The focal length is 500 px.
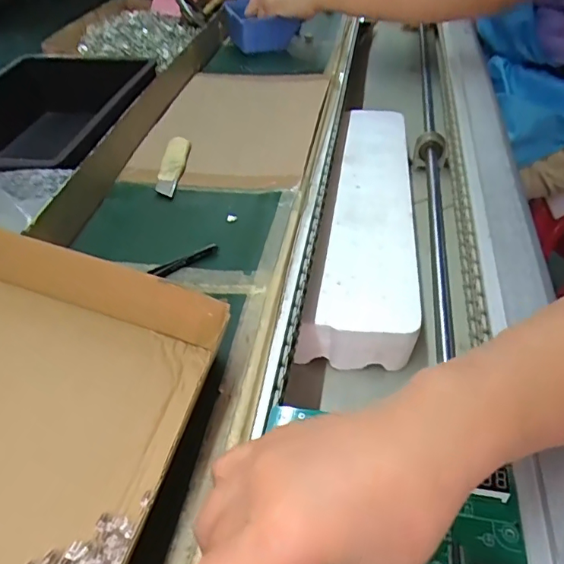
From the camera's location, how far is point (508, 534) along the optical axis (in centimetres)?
25.5

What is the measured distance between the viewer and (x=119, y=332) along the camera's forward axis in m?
0.331

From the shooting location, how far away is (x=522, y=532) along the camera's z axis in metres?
0.256

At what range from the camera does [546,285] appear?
0.376 m

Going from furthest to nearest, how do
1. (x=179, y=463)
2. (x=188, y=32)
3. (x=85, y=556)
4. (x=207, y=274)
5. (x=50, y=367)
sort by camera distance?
(x=188, y=32) > (x=207, y=274) > (x=50, y=367) > (x=179, y=463) > (x=85, y=556)

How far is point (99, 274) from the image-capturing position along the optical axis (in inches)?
12.52

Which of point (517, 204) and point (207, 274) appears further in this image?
point (517, 204)

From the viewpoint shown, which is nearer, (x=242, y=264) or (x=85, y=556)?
(x=85, y=556)

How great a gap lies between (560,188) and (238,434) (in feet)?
2.828

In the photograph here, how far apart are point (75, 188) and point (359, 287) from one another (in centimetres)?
27.0

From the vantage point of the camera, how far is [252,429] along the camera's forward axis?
293 mm

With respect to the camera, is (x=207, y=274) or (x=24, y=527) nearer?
(x=24, y=527)

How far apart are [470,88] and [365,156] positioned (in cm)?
19.6

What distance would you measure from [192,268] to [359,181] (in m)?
0.275

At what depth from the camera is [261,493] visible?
7.44 inches

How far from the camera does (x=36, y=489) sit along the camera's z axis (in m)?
0.266

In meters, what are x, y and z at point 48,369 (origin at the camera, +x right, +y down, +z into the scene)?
(-0.141, 0.053, 0.304)

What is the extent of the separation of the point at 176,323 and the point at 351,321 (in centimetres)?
16.3

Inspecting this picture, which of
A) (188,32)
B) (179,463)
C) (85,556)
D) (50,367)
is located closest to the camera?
(85,556)

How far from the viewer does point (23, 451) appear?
277 millimetres

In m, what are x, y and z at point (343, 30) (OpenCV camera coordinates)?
(0.102, -0.422, 0.842)

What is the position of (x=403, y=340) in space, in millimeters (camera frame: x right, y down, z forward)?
(102, 50, 423)

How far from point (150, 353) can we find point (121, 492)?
0.088 metres
